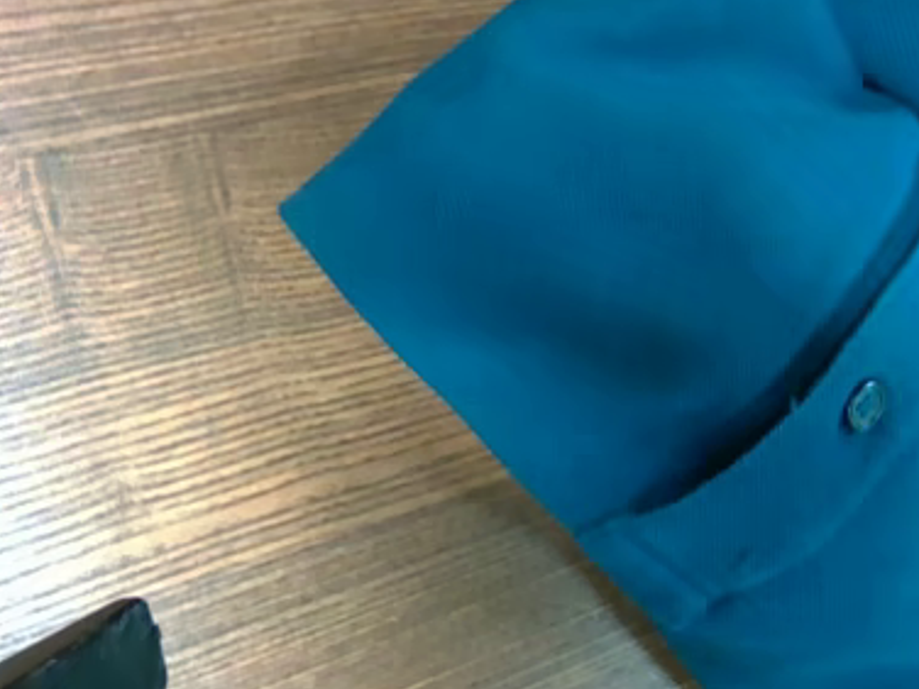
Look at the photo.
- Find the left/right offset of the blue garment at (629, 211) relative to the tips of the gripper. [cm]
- My estimate is 1.8 cm right.
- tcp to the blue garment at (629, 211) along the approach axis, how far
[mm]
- About 107 mm.
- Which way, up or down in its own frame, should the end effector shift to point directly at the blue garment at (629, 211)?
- Go up.
